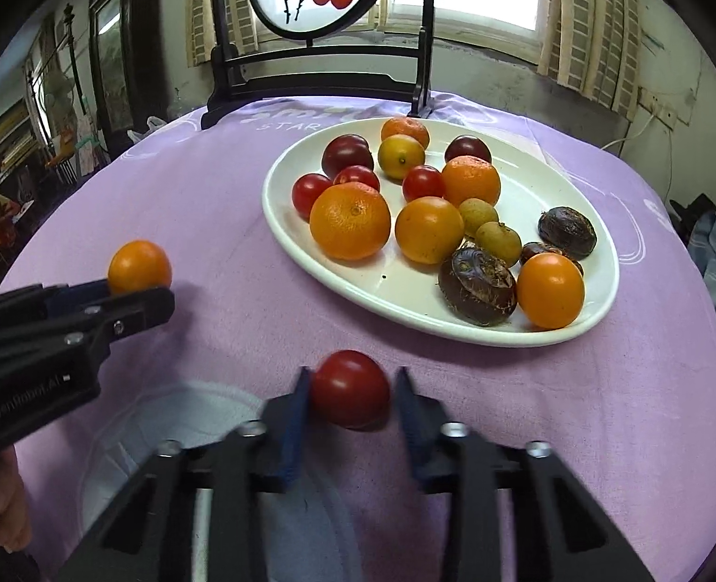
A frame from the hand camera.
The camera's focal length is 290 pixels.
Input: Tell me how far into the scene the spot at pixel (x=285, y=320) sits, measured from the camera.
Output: 0.144 m.
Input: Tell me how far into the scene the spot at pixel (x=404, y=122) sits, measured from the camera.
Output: 0.226 m.
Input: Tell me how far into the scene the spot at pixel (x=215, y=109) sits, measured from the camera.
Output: 0.383 m.
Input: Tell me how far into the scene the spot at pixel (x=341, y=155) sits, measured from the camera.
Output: 0.189 m.
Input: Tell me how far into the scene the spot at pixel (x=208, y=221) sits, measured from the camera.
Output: 0.199 m.
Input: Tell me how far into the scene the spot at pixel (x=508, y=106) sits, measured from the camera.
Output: 0.727 m.
